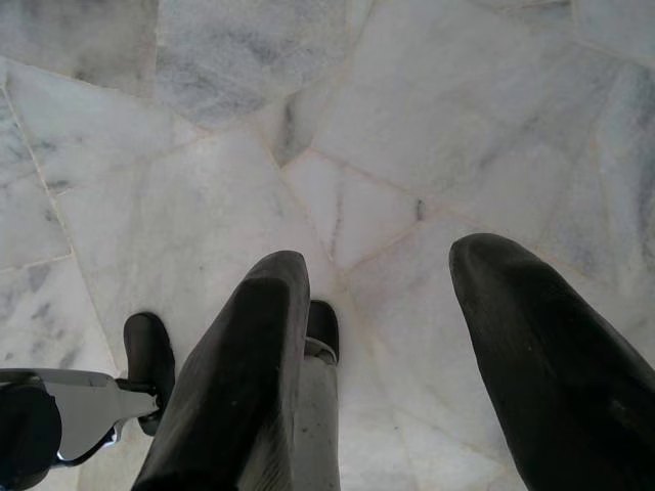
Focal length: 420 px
Query: the depth at the spot at 403,351? I need it in inches.
Result: 25.2 in.
Query: what is distance of the spot at 426,416 to the camera
I need it in inches.
Result: 25.0 in.
Query: Depth difference? the spot at 54,154 vs. the spot at 518,299. I need it in inches.
Result: 24.7 in.
Query: Find the distance between the spot at 153,312 and the camera. I need it in inches.
Result: 26.7 in.
Query: In this image, is the spot at 423,321 over 40 in away from the camera? True or false?
Result: False.
Query: Compute the depth of the spot at 76,41 in camera coordinates. I need it in inches.
Result: 27.4 in.
